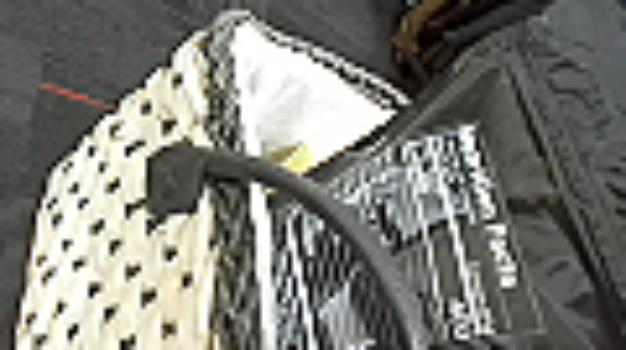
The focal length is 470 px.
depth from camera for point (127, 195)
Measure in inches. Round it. 9 in
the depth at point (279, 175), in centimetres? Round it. 15 cm
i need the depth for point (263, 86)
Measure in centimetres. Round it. 28 cm
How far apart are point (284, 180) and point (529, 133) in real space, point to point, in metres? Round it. 0.11 m
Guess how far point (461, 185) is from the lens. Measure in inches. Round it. 8 in
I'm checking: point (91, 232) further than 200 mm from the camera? yes
